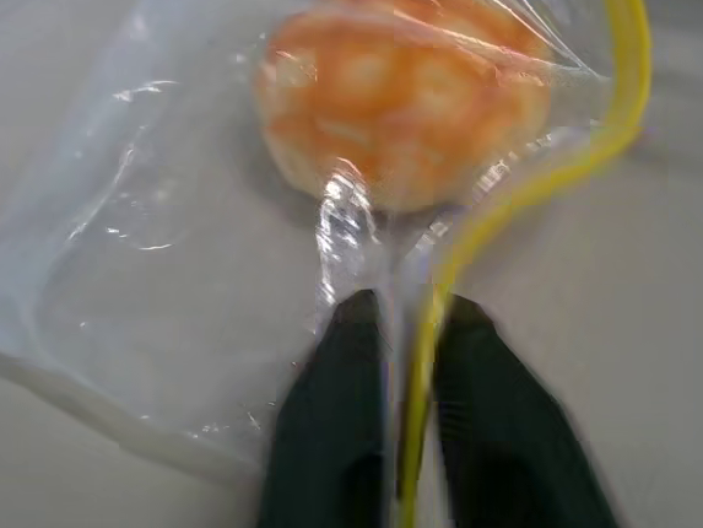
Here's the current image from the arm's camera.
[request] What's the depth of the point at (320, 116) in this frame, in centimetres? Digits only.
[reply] 11.9
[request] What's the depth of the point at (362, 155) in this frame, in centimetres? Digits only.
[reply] 11.7
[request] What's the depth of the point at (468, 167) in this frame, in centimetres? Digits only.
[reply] 11.5
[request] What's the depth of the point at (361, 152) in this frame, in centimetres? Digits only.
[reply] 11.7
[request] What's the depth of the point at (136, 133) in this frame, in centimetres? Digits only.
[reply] 15.1
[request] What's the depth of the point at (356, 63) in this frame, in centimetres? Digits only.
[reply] 11.8
